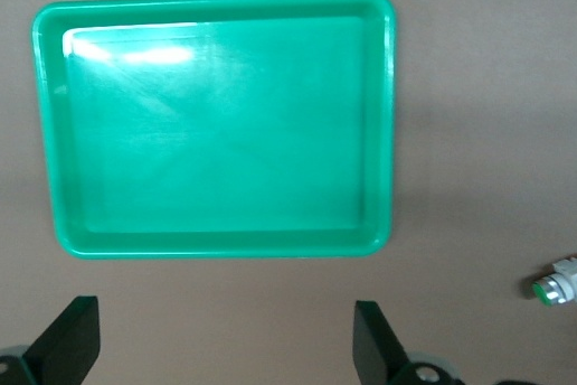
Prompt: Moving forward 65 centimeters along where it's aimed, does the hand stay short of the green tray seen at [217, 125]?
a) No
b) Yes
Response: a)

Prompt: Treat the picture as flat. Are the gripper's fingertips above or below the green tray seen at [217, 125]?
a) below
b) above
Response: a)

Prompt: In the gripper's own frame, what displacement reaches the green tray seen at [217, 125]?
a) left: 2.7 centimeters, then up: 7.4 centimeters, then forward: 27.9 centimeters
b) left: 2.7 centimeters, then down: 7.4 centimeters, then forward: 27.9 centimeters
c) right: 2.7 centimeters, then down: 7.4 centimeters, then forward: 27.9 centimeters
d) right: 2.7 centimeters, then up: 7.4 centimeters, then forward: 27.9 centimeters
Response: a)

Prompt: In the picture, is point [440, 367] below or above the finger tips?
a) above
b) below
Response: b)

